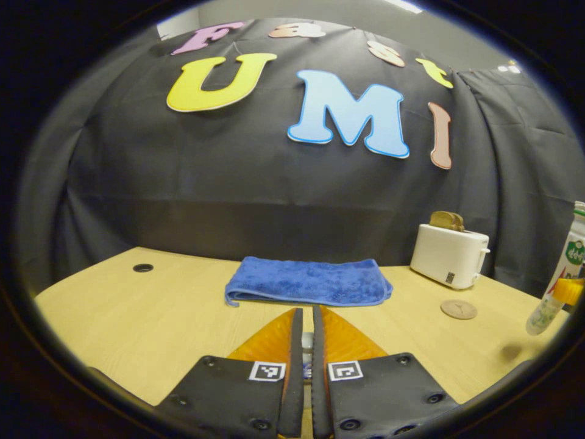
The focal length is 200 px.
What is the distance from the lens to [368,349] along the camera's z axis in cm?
7.6

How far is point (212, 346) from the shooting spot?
0.193 meters

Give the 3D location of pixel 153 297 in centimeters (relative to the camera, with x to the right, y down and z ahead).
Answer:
(-27.1, 16.6, 27.6)

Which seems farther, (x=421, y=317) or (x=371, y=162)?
(x=371, y=162)

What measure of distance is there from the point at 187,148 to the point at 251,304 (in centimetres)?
48.3

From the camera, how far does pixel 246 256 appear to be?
534 mm

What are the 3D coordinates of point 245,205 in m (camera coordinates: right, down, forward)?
(-0.123, -0.041, 0.500)

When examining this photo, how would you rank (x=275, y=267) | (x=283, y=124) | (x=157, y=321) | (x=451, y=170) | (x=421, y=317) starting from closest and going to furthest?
(x=157, y=321)
(x=421, y=317)
(x=275, y=267)
(x=283, y=124)
(x=451, y=170)

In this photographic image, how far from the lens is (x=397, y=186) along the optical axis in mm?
521

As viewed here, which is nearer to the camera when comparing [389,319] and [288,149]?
[389,319]

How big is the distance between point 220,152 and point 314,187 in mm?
277

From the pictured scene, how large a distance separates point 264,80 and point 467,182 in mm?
872

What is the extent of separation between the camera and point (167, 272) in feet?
1.308

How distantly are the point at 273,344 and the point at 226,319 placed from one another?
0.730 ft

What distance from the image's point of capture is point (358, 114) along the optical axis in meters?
0.487

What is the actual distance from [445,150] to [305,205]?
0.599 metres

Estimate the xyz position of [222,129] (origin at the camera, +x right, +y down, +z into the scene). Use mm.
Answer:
(-199, -285, 466)

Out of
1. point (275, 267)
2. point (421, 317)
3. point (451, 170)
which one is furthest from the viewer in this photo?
point (451, 170)

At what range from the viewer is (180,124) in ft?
1.470

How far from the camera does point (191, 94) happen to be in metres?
0.436

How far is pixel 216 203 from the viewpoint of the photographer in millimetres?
494

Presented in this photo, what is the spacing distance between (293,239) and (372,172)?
0.312m

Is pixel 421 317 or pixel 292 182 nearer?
pixel 421 317
